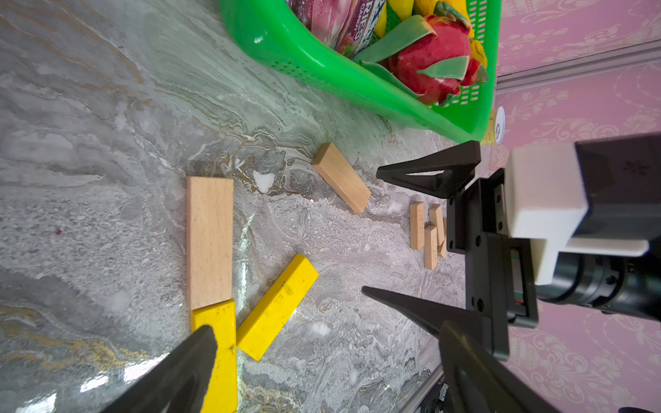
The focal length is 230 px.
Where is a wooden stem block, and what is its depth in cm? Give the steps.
Pixel: (416, 208)
Edge pixels: (416, 202), (417, 249)
Size in the image = sqrt((417 - 416)^2 + (249 - 202)^2) = 47 px
Real size: about 7.8 cm
Distance from the camera = focal length * real size / size in the image = 230 * 7.8 / 47 = 38.2 cm
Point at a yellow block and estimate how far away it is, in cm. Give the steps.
Pixel: (258, 331)
Edge pixels: (263, 296), (290, 315)
Size in the image = sqrt((290 - 263)^2 + (315 - 296)^2) = 33 px
Real size: about 3.2 cm
Distance from the camera = focal length * real size / size in the image = 230 * 3.2 / 33 = 22.3 cm
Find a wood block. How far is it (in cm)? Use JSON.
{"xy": [331, 165], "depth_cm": 24.5}
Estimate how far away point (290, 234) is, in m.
0.235
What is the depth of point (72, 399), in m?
0.138
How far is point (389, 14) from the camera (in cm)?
27.4
